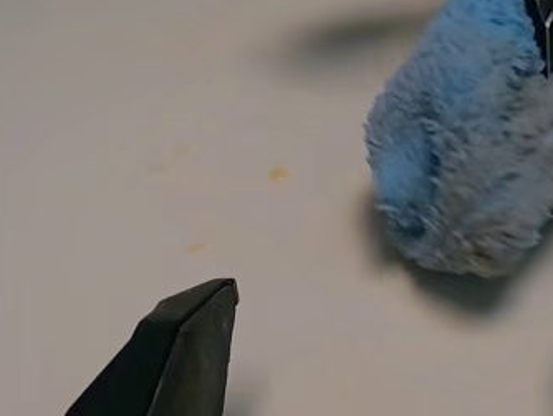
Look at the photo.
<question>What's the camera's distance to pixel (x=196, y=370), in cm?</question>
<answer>Estimated at 10.8 cm.</answer>
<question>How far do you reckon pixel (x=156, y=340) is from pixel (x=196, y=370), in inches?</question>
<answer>0.4 in</answer>
